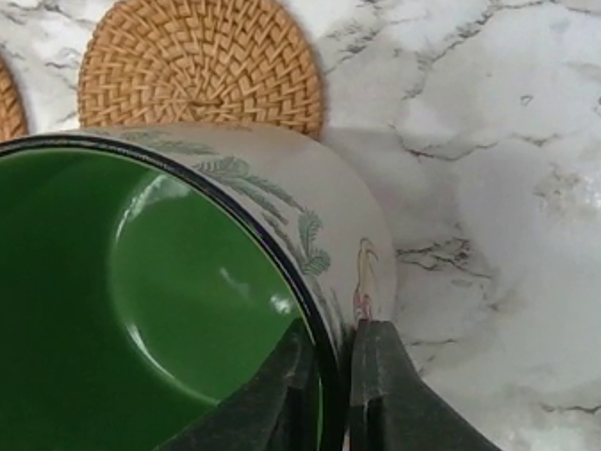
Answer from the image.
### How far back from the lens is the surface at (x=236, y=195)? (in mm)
Its depth is about 130 millimeters.

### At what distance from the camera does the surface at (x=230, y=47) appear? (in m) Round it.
0.27 meters.

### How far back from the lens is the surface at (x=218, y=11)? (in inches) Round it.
The depth is 11 inches.

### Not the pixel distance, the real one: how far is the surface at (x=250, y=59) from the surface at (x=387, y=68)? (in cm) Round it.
It's about 5 centimeters.

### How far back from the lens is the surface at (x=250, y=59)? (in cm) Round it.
The depth is 27 centimeters.

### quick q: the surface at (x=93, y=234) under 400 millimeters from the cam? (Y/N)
Y

